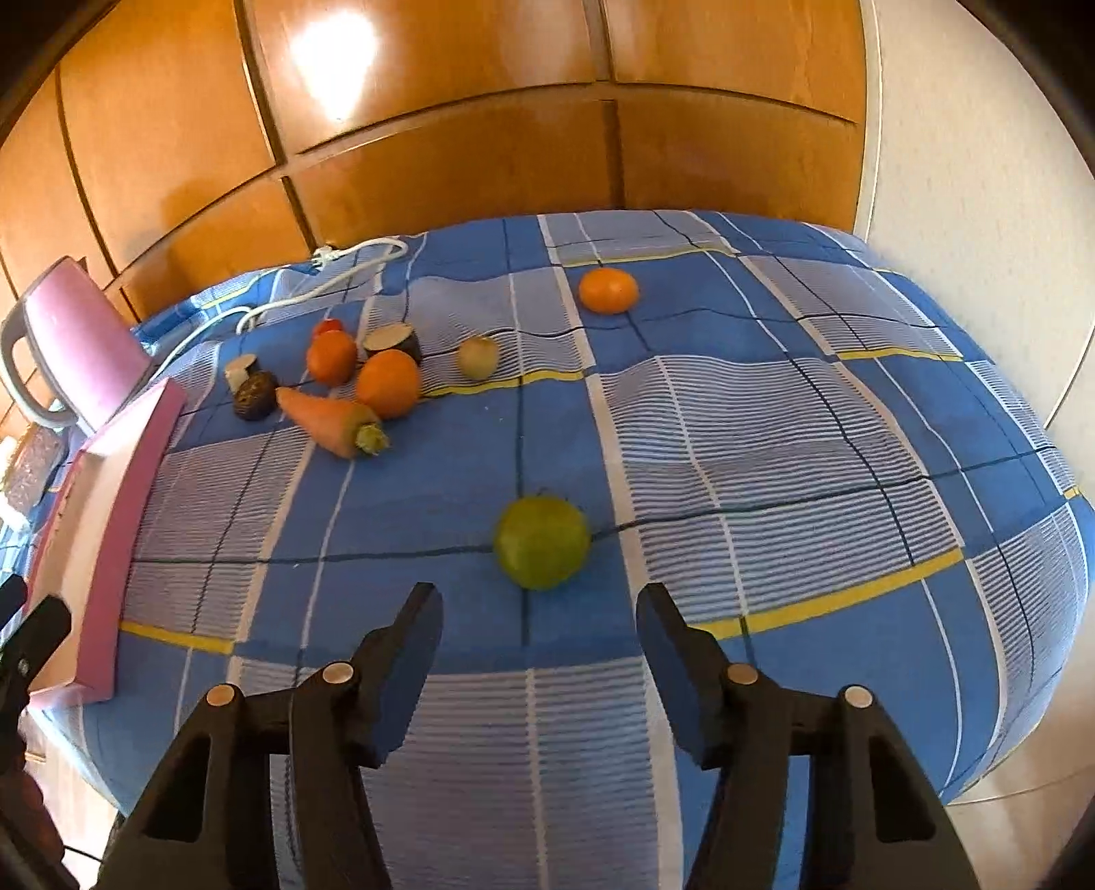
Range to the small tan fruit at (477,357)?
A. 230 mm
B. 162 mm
A.
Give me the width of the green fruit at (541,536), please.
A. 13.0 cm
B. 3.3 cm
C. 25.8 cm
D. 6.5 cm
B.
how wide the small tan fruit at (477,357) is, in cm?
2.4 cm
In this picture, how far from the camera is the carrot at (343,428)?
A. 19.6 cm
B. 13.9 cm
A.
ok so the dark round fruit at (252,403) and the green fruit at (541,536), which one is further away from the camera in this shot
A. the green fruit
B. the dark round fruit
B.
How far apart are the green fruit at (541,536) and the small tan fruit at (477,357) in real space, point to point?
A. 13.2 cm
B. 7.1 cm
A.
